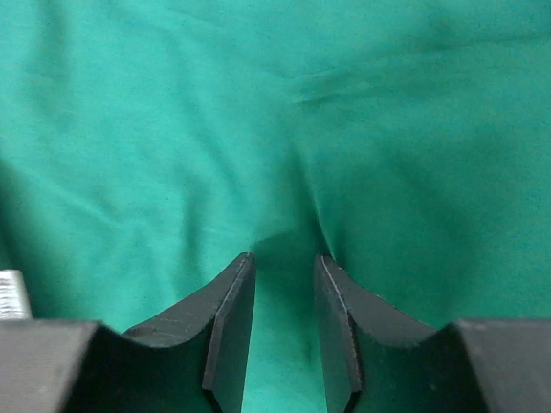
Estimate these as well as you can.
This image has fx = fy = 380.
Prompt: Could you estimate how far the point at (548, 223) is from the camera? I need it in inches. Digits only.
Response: 5.0

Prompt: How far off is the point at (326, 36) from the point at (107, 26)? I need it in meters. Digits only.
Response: 0.084

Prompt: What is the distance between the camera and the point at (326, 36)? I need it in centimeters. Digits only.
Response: 13.3

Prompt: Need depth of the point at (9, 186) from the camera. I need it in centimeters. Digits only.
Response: 16.3

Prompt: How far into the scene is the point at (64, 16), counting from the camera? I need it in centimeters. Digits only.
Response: 14.7

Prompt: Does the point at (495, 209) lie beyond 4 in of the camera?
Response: Yes.

